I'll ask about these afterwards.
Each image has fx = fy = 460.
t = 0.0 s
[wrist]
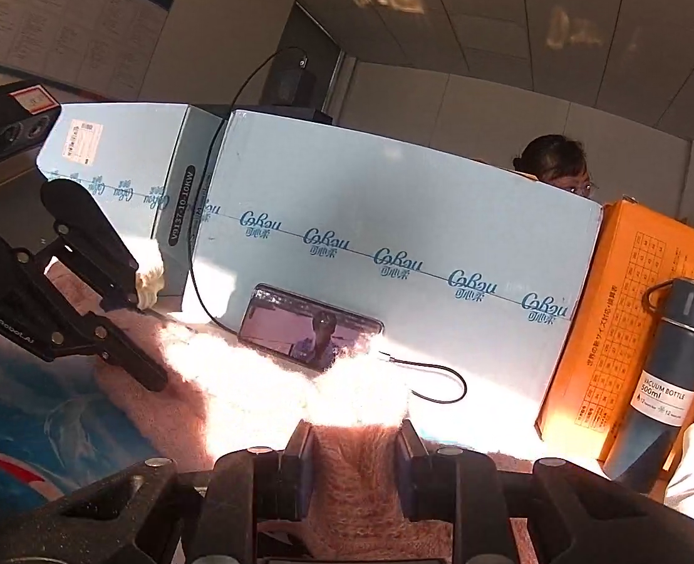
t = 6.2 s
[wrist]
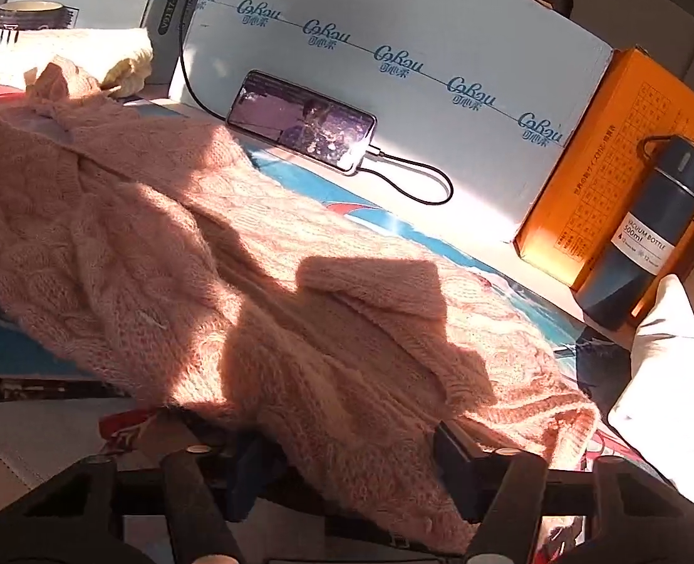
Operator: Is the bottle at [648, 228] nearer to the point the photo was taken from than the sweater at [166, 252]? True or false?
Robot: false
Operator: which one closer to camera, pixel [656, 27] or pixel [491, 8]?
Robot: pixel [491, 8]
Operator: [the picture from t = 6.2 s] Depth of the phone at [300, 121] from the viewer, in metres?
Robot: 0.50 meters
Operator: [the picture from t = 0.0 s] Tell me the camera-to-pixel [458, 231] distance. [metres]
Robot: 0.50 meters
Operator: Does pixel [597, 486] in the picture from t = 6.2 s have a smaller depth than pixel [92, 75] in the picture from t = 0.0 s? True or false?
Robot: true
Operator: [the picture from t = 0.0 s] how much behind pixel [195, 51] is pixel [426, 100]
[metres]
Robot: 1.44 meters
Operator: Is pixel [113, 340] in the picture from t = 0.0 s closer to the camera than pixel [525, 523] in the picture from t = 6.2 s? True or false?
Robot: false
